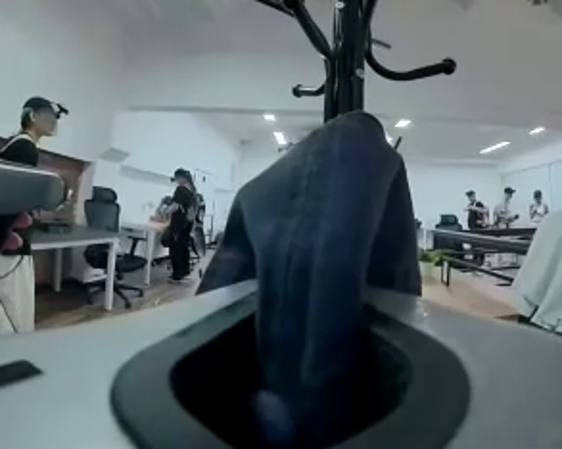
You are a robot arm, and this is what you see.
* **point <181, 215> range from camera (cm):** 375
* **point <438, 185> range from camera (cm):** 504
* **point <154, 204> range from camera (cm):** 424
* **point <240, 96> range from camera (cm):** 287
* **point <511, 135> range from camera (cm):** 432
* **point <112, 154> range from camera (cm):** 308
